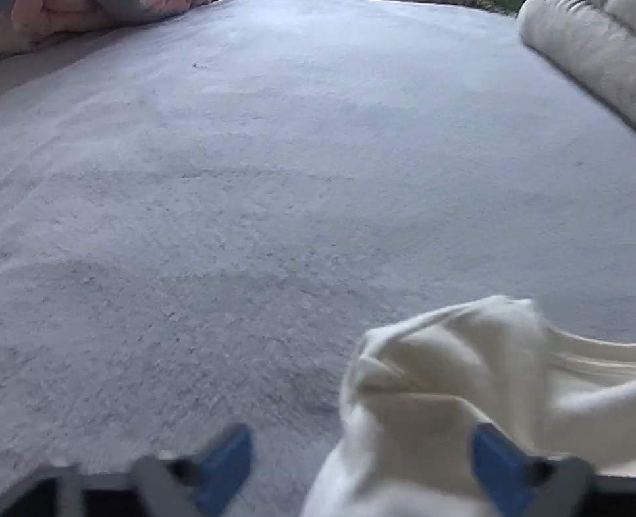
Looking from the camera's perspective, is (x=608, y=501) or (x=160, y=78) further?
(x=160, y=78)

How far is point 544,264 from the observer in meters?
0.279

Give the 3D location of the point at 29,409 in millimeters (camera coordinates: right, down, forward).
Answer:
(-130, 63, 184)

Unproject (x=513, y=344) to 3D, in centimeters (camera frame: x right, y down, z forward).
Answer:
(7.3, 3.1, 17.1)

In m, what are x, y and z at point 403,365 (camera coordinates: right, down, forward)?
(0.029, 0.036, 0.163)

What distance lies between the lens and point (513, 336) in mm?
172

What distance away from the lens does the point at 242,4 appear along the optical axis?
102.2 centimetres

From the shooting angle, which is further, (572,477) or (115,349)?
(115,349)

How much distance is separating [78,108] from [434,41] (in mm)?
579

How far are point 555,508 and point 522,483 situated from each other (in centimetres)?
2.5

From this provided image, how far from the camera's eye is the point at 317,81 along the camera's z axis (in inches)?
20.88

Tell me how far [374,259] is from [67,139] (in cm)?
32.1

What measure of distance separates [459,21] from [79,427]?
1.075 metres

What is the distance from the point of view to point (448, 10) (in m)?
1.088

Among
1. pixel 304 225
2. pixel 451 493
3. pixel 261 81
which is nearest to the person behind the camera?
pixel 451 493

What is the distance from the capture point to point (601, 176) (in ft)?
1.277

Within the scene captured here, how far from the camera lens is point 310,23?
0.827m

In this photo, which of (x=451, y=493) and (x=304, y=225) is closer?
(x=451, y=493)

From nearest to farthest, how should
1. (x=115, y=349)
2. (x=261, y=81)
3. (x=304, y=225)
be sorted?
1. (x=115, y=349)
2. (x=304, y=225)
3. (x=261, y=81)

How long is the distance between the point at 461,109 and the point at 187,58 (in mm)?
372

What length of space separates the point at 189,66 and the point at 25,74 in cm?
29.9

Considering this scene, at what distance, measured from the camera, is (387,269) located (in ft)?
0.880

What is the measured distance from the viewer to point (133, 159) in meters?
0.371
